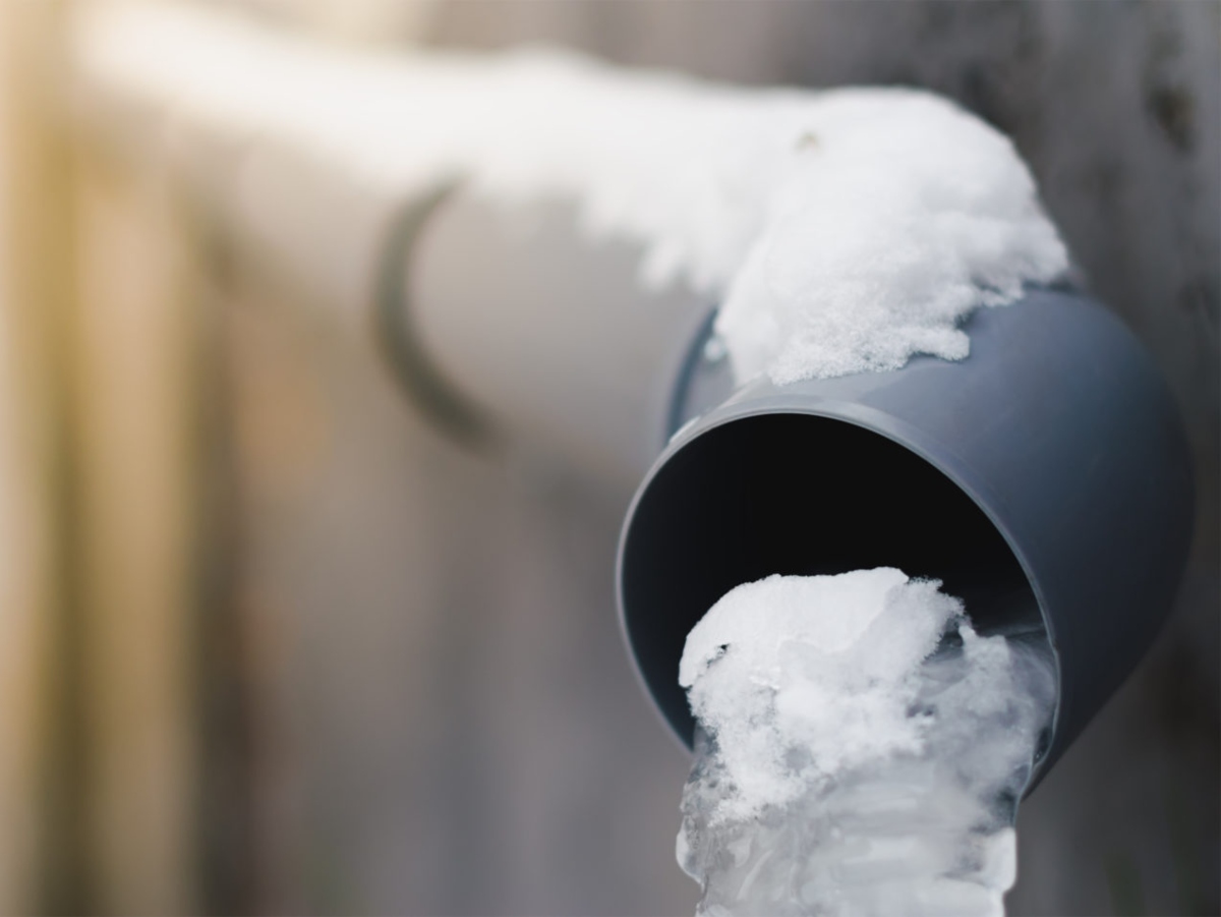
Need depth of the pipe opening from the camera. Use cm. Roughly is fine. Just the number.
29
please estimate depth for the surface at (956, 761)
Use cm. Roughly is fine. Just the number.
24
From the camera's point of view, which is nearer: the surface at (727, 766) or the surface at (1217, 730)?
surface at (727, 766)
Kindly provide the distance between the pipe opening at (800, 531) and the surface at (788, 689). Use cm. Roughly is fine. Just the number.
6
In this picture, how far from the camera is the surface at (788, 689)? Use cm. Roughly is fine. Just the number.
23
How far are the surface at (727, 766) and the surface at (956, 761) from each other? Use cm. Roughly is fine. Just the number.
4
